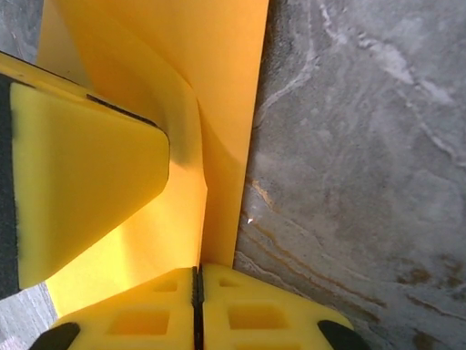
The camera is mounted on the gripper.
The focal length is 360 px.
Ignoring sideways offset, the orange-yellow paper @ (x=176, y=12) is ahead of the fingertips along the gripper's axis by two centimetres.
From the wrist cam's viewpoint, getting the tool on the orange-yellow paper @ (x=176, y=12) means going up.
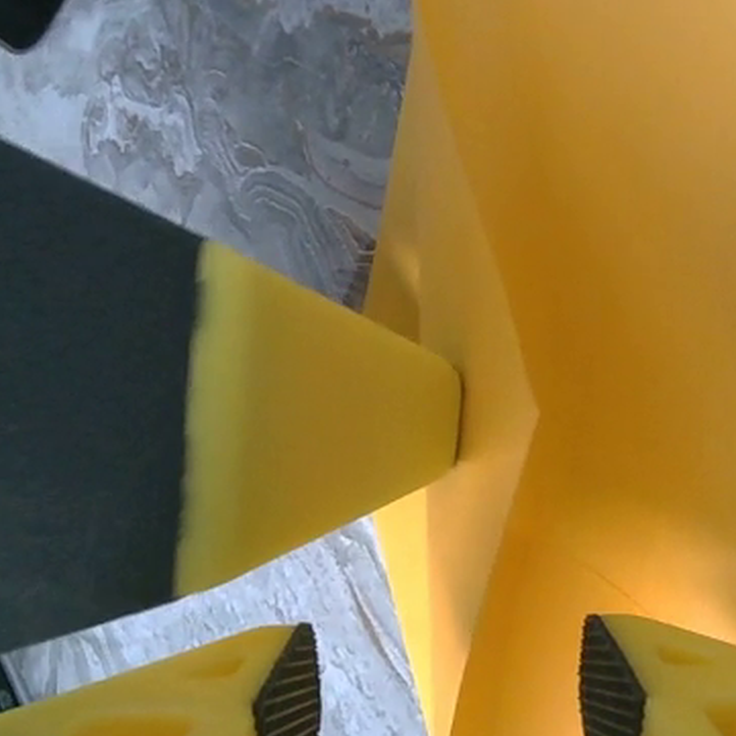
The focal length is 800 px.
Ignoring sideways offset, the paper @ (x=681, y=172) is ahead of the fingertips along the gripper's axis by four centimetres.
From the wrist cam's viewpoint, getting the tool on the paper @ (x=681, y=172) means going up.
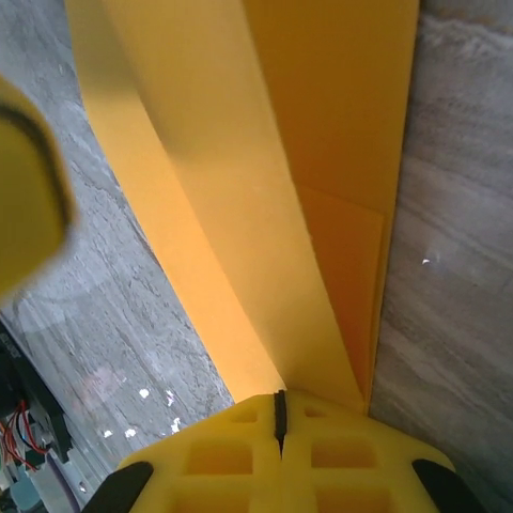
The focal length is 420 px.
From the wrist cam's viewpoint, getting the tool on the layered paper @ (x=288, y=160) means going up.
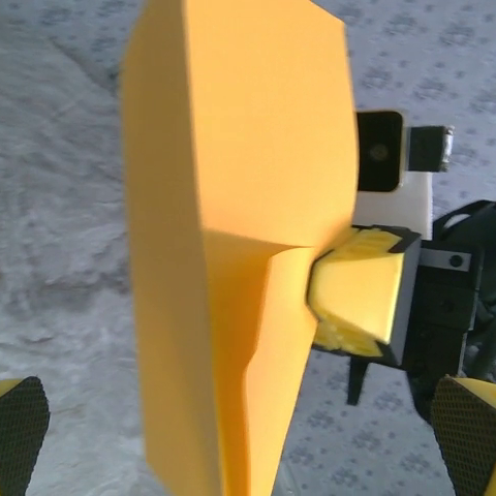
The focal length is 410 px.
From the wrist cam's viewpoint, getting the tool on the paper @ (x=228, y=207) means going up.
